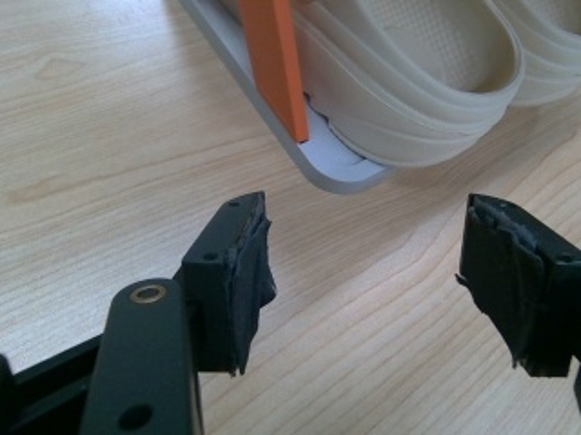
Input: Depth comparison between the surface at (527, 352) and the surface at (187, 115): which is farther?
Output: the surface at (187, 115)
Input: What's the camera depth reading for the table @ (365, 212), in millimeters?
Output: around 193 mm
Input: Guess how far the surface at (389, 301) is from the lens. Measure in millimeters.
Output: around 176 mm
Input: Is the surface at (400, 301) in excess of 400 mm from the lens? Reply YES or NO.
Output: NO
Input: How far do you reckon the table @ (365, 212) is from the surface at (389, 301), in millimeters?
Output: around 45 mm
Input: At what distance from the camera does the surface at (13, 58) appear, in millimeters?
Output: around 192 mm
